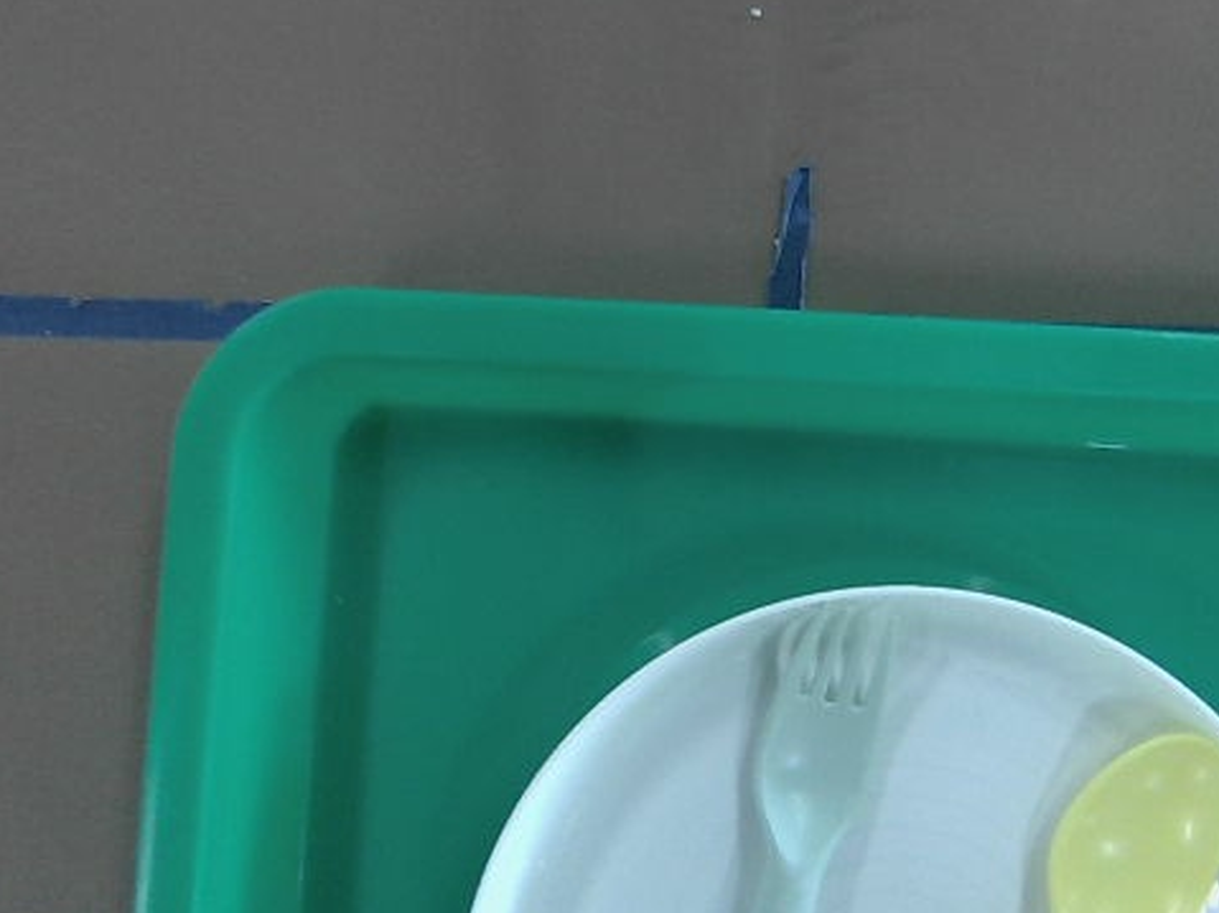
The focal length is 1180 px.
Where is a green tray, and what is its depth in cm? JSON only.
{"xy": [454, 509], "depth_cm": 27.4}
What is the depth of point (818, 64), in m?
0.279
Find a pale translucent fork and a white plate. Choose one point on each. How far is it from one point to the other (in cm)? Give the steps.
Pale translucent fork: at (820, 728), depth ≈ 26.3 cm
White plate: at (612, 878), depth ≈ 26.4 cm
Difference in the image plane ≈ 5.7 cm
Depth difference = 26.4 − 26.3 = 0.1 cm
Total distance = √(difference in the image plane² + depth difference²) = √(5.7² + 0.1²) = 5.7 cm
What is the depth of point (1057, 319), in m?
0.274
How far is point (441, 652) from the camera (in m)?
0.272
